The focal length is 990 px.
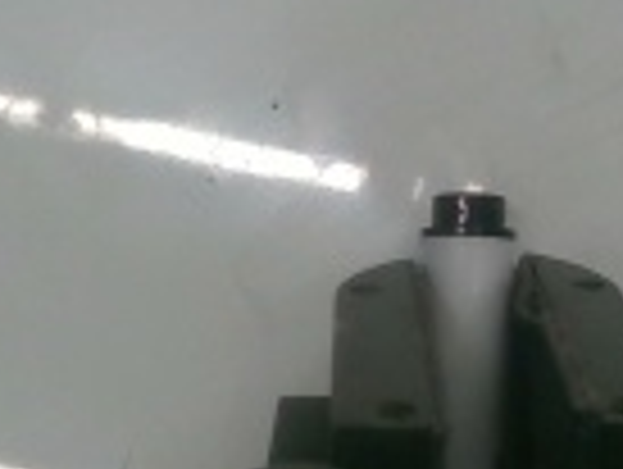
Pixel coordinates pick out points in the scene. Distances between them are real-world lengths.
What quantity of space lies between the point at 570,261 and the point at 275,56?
0.043m

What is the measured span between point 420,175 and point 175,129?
0.030 meters

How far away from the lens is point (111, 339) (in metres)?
0.119

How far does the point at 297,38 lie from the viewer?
0.389ft

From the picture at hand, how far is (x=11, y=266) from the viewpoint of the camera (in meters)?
0.122

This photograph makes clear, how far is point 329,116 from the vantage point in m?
0.117

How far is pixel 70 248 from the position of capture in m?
0.121

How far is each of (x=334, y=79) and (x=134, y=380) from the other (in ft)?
0.139

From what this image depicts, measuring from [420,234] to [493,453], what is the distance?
0.083 ft

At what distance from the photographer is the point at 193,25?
0.121 metres

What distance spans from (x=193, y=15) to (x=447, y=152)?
0.115 feet

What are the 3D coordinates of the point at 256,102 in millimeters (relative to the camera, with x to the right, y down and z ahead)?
(-6, -15, 119)

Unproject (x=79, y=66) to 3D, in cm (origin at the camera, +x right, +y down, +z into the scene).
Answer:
(-2.8, -2.0, 12.3)

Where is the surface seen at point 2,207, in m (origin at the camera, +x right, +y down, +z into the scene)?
(-0.037, -0.003, 0.123)

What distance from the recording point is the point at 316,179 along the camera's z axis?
116 mm

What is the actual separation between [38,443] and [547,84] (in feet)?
0.240

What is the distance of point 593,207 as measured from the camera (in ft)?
0.360

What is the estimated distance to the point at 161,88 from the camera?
121 mm
